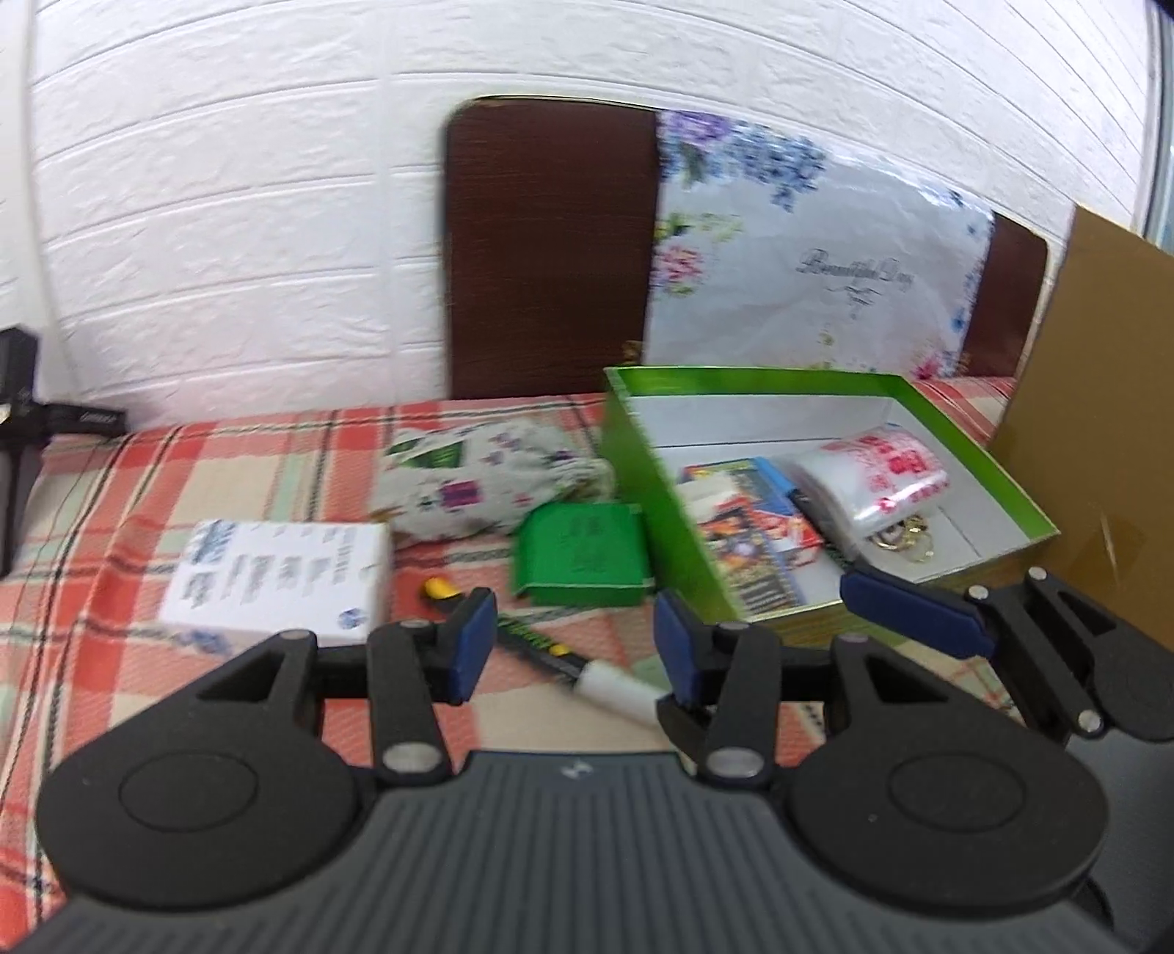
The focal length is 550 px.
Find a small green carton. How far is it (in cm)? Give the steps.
Location: (577, 555)
Endpoints: (514, 554), (646, 554)
Span in the image = 646 - 514 = 132 px
Physical span ≈ 6.9 cm
Distance = focal length * physical span / span in the image = 550 * 6.9 / 132 = 28.8 cm
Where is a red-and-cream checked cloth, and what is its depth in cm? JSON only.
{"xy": [111, 514], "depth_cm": 28.1}
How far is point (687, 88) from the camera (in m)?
0.353
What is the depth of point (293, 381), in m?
0.412
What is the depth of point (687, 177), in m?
0.376
